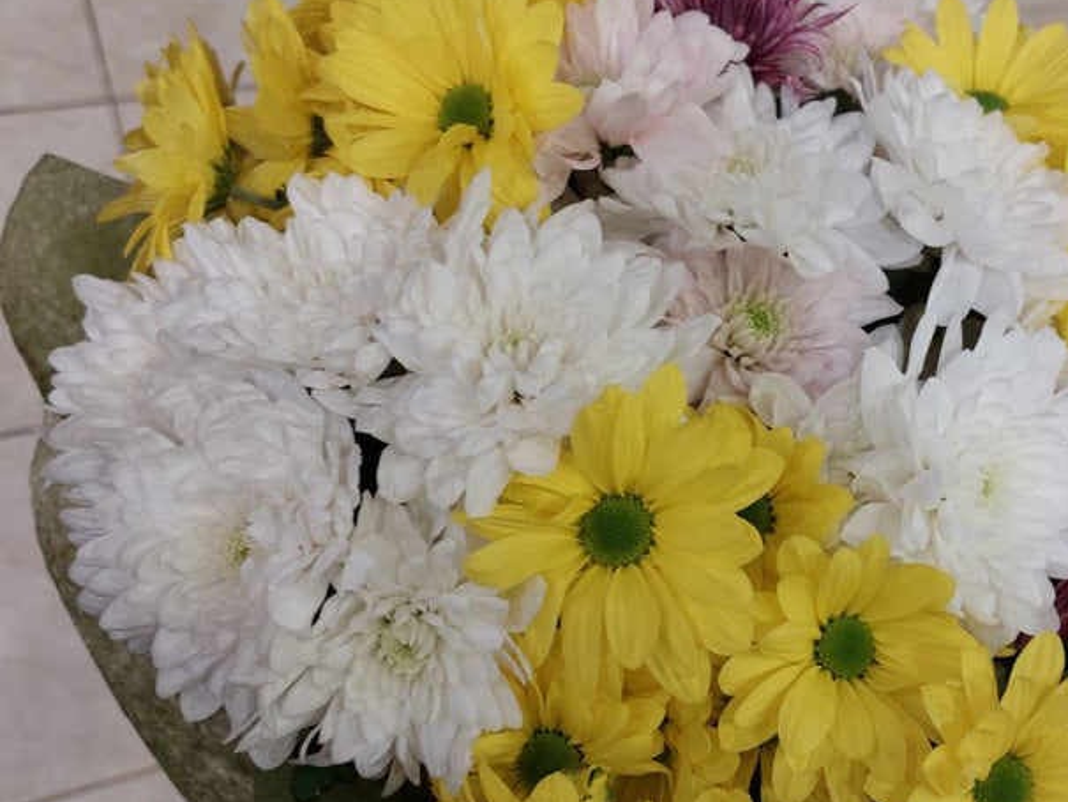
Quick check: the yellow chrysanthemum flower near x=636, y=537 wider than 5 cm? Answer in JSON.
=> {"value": true}
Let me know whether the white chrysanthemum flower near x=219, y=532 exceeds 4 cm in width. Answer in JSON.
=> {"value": true}
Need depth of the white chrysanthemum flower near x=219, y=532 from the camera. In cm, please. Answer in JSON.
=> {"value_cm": 40.8}
